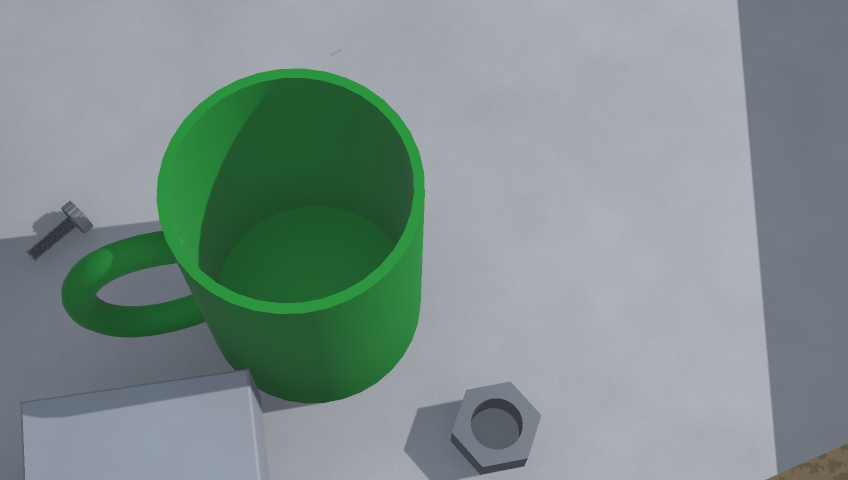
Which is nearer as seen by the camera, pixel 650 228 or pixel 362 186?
pixel 362 186

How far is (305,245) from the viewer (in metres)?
0.434

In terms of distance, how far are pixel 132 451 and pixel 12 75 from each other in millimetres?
164

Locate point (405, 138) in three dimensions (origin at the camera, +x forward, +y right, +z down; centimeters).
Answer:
(34.6, -0.5, -2.8)

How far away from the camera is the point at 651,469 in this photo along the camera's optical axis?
411mm

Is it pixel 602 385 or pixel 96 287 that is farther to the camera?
pixel 602 385

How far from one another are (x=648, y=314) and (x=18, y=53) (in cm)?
24.9

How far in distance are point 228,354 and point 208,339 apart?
0.093 ft

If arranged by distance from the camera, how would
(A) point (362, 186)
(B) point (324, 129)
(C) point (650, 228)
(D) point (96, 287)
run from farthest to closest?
(C) point (650, 228), (A) point (362, 186), (B) point (324, 129), (D) point (96, 287)

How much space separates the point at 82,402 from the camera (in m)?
0.380

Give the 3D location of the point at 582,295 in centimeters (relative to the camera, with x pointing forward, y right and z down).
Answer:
(43.3, 5.5, 1.9)

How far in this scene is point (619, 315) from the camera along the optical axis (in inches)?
16.95

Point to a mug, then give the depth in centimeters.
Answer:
(281, 232), 43.5 centimeters

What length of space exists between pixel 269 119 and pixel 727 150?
0.578 feet

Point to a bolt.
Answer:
(62, 229)

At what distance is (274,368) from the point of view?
1.248 feet

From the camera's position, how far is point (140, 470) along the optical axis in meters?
0.373

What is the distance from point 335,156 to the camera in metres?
0.398

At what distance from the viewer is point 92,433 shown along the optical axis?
376 mm
